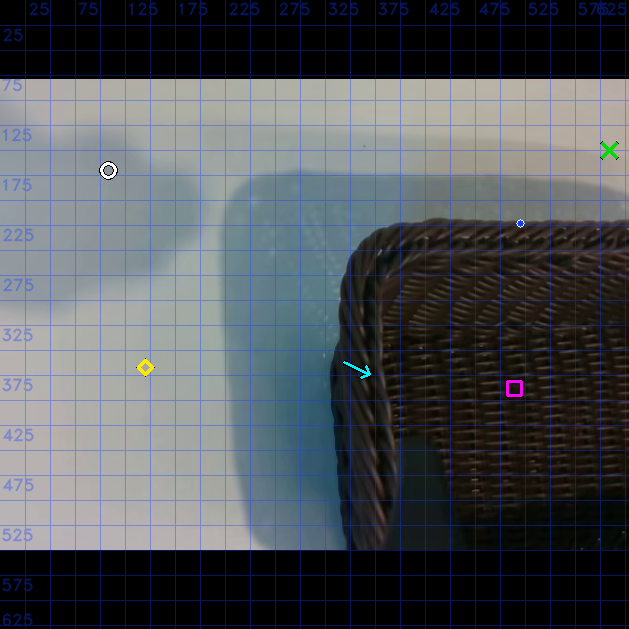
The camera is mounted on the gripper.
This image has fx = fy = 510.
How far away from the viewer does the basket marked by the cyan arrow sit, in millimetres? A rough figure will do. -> 113
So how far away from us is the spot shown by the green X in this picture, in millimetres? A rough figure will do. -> 207
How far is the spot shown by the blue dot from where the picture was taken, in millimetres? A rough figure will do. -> 130
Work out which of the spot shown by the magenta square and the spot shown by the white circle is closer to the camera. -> spot shown by the white circle
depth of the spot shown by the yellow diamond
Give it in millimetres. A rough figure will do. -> 130
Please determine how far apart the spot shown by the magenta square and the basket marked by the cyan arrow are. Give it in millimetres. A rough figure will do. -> 71
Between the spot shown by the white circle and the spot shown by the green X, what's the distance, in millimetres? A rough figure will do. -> 189
